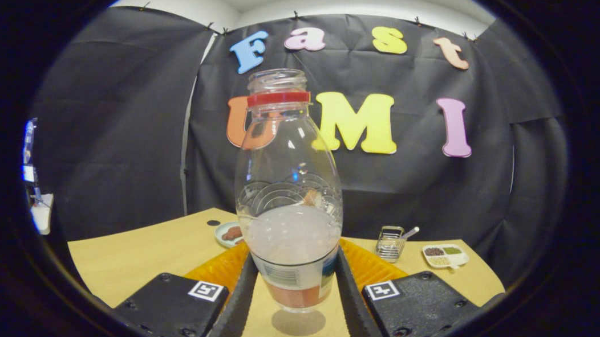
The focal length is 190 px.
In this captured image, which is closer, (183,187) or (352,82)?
(352,82)

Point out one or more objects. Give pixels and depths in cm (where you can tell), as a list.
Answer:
- table (124,259)
- small dish (230,234): 55.3 cm
- little wire basket (391,242)
- orange ridged coaster (372,268): 9.0 cm

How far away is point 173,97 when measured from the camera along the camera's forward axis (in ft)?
2.81

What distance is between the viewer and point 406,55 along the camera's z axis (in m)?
0.66

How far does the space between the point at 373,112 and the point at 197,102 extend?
1001 millimetres

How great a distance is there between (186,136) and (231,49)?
0.79 metres

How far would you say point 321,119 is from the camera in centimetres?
76.6

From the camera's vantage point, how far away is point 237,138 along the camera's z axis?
0.90m

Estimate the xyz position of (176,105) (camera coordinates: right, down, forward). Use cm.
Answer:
(-74.4, -44.2, 89.2)

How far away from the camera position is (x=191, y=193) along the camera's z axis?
989 millimetres

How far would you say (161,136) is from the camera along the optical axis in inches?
32.70

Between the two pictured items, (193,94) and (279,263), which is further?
(193,94)

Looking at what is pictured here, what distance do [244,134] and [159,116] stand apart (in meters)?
0.54

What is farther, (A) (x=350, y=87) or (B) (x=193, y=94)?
(B) (x=193, y=94)

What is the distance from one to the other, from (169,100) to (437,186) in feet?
4.72

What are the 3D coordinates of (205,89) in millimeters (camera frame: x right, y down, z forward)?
(-593, -577, 967)

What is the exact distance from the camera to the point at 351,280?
0.267 feet

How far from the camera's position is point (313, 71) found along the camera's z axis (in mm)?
807
